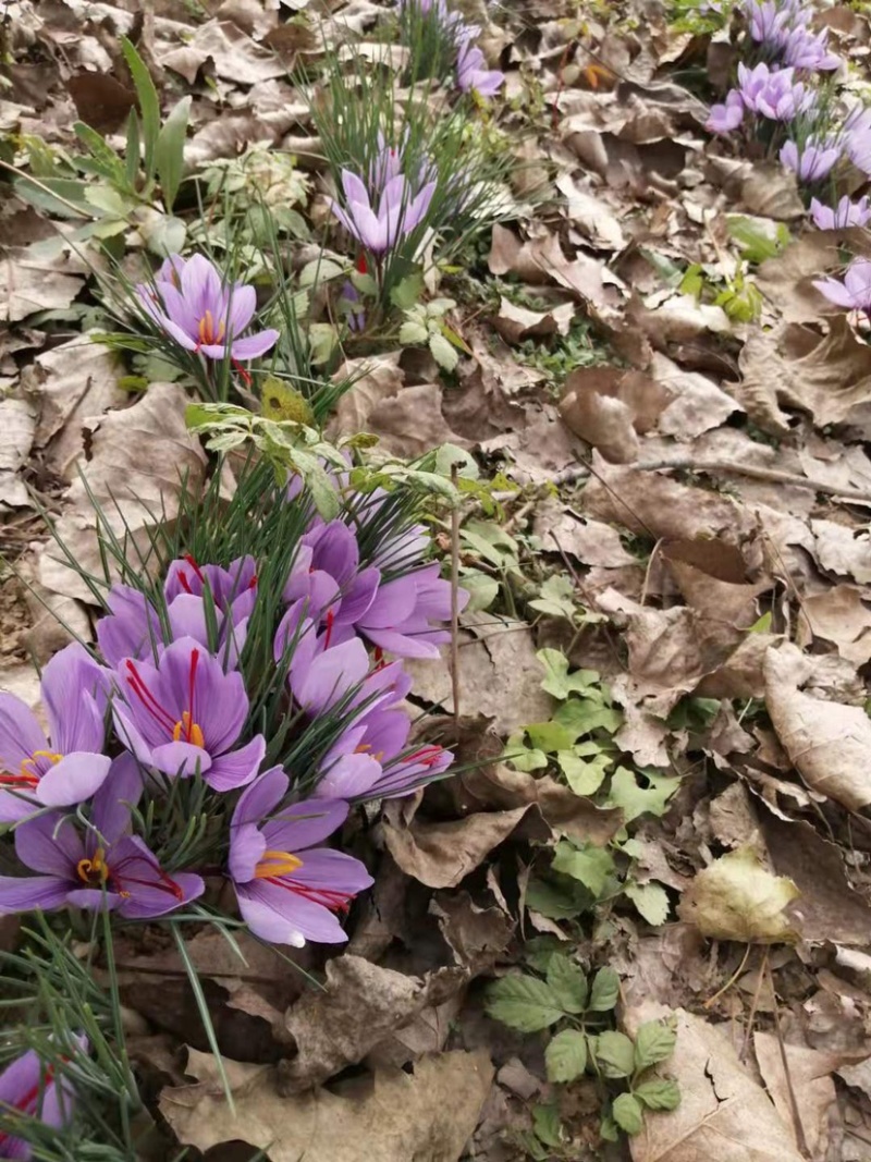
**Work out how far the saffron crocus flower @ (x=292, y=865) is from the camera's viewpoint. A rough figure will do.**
35 cm

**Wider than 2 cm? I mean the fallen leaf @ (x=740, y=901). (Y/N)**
Y

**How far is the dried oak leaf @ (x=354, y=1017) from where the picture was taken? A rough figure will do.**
37 cm

